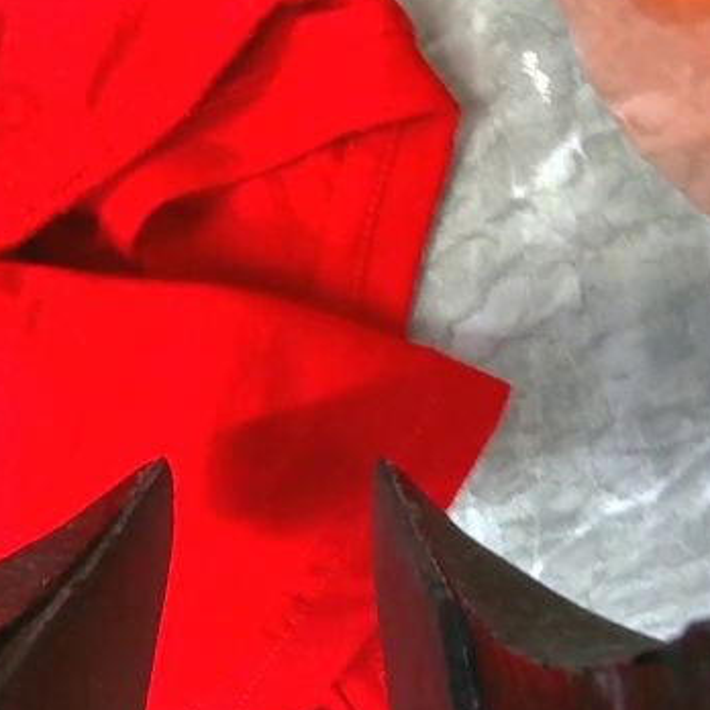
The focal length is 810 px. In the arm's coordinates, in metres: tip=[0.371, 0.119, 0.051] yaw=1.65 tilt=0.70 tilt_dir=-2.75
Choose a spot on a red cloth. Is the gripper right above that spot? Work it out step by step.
Red cloth: at (121, 194)
Spot straight below the gripper: (291, 448)
Offset right in the image ≈ -0.037 m
Offset up in the image ≈ 0.050 m
Image right, in the arm's axes = (cos(yaw), sin(yaw)) = (cos(1.65), sin(1.65)) = (-0.079, 0.997)
Image up, in the arm's axes = (-sin(yaw), cos(yaw)) = (-0.997, -0.079)
Move = offset right × image right + offset up × image up = -0.037 × (-0.079, 0.997) + 0.050 × (-0.997, -0.079) = (-0.047, -0.041) m
Goal = tip + move = (0.371, 0.119) + (-0.047, -0.041) = (0.324, 0.078) m
Length of the move = √((-0.047)² + (-0.041)²) = 0.062 m
Lined up (within 0.02 m)? 0.062 ≥ 0.02, so no
